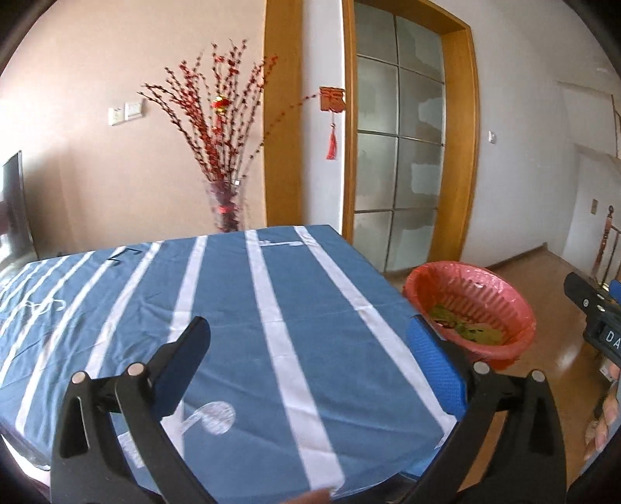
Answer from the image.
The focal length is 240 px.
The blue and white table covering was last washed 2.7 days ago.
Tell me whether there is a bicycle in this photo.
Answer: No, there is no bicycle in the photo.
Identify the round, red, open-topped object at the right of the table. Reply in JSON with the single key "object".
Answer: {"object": "plastic basket"}
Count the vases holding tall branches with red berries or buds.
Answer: One vase
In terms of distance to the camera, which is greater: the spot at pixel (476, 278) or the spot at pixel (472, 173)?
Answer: The spot at pixel (472, 173).
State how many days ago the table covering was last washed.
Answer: The table covering was last washed 2.7 days ago.
